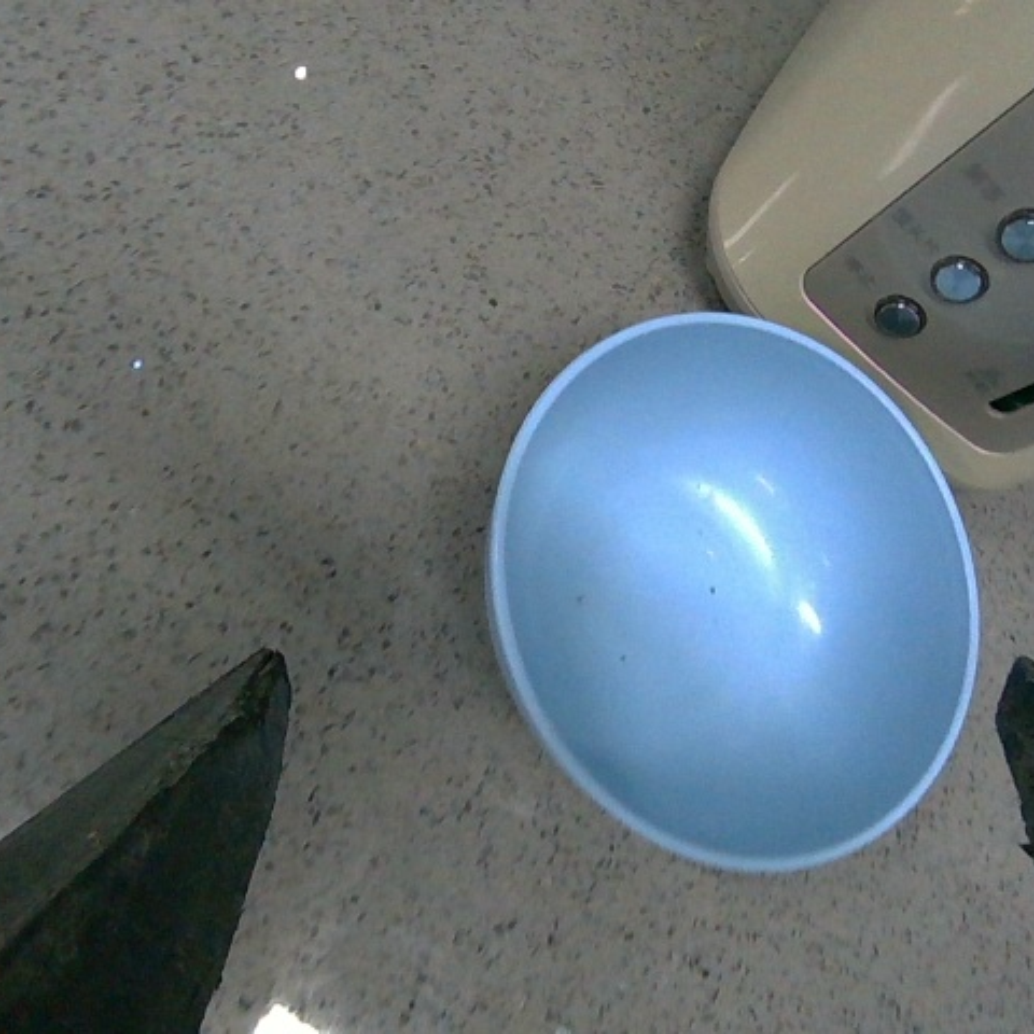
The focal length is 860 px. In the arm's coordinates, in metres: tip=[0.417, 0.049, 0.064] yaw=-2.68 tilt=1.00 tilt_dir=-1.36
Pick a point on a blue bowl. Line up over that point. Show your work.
Blue bowl: at (737, 587)
Going straight down, the gripper lands at: (396, 804)
Gap right in the picture ~ 0.096 m
Gap up in the picture ~ 0.068 m
Picture right, in the arm's axes = (cos(yaw), sin(yaw)) = (cos(-2.68), sin(-2.68)) = (-0.895, -0.445)
Picture up, in the arm's axes = (-sin(yaw), cos(yaw)) = (0.445, -0.895)
Move = gap right * picture right + gap up * picture up = 0.096 * (-0.895, -0.445) + 0.068 * (0.445, -0.895) = (-0.056, -0.104) m
New position = tip + move = (0.417, 0.049) + (-0.056, -0.104) = (0.361, -0.055) m
Distance to move = sqrt((-0.056)**2 + (-0.104)**2) = 0.118 m
Lined up before moving (within 0.02 m)? 0.118 >= 0.02, so no
